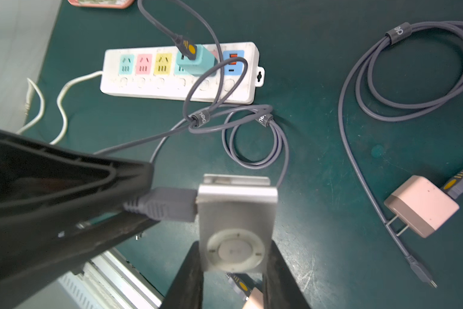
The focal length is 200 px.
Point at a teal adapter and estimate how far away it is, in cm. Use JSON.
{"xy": [196, 66], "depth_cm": 27.7}
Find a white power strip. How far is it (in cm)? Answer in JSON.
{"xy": [142, 71], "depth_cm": 35.7}
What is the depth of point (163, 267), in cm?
34.5
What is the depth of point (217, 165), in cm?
32.2
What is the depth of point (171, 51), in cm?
33.7
